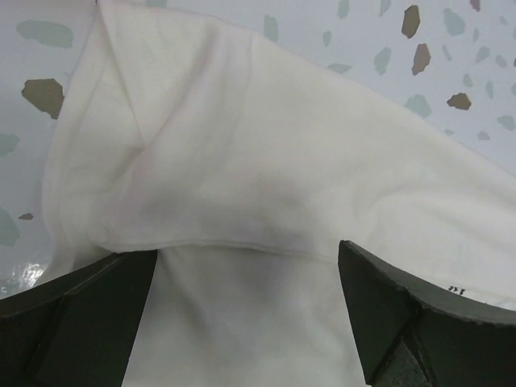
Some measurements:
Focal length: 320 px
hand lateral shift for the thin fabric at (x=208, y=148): 2 centimetres to the left
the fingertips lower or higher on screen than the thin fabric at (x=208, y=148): lower
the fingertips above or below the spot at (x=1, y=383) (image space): above
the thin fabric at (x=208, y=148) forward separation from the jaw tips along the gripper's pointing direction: 4 centimetres
